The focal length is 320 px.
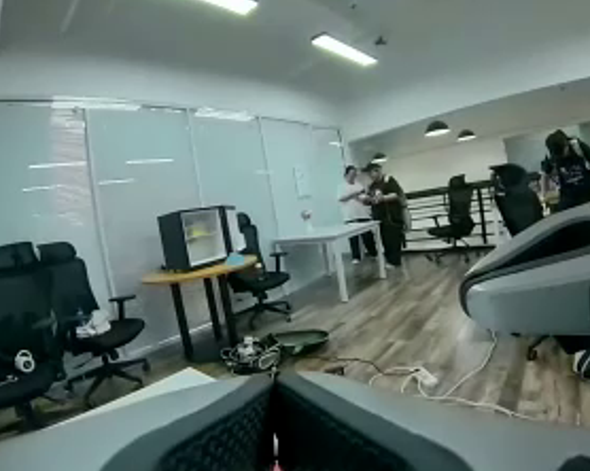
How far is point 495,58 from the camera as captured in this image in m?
3.548

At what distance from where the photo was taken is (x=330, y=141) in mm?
4885

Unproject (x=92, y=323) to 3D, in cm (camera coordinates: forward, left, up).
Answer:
(199.0, 143.4, -64.8)

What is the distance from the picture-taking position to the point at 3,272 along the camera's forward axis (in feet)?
4.977

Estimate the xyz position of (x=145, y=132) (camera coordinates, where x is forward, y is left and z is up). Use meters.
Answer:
(2.668, 1.372, 0.952)

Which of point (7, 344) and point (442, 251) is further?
point (442, 251)

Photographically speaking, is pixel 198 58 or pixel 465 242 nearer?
pixel 198 58

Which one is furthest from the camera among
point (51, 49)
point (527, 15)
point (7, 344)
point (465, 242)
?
point (465, 242)

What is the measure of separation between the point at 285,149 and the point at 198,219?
6.676 feet

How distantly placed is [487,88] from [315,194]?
2.777 m

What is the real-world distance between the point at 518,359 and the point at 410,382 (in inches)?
25.14

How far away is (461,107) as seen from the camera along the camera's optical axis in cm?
402.9

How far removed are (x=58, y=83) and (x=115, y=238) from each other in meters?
1.397

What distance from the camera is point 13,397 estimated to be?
110.6 centimetres

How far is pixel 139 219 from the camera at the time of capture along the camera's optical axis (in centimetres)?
261.6

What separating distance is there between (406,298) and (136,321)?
7.893 feet

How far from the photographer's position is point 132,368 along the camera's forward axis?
229.1 cm

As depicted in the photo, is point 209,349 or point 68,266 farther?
point 209,349

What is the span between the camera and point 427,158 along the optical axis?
5635 millimetres

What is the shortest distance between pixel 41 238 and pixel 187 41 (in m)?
2.515

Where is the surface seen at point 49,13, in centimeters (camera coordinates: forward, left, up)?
(190.2, 204.5, 188.6)

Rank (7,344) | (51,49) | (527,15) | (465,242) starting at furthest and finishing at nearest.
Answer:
(465,242) > (527,15) > (51,49) > (7,344)

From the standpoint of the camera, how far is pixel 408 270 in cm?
403.6
